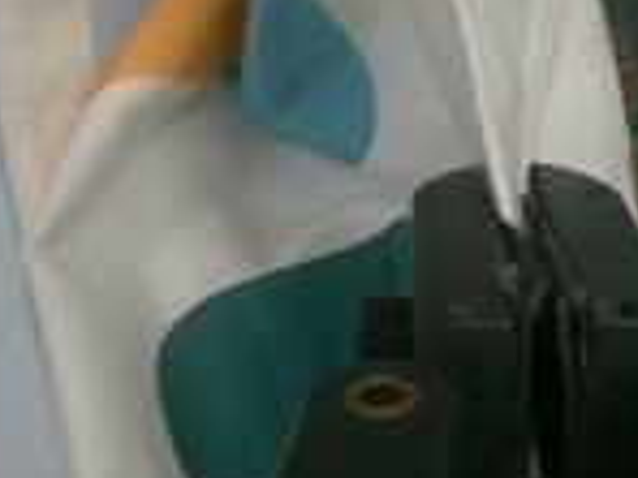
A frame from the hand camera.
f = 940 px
Q1. What depth does the camera see the surface at (243, 221) at?
A1. 21.4 centimeters

Q2. Tell me the distance between the camera and the surface at (446, 204).
A2. 10.2 centimeters

Q3. Tell me the distance from the viewpoint to the surface at (441, 419).
A3. 6.9 centimeters

Q4. Distance of the surface at (286, 170) from camera < 10 centimeters?
A4. no

Q5. Given 20 centimeters, is the surface at (553, 174) nearer the camera than that?
A5. yes

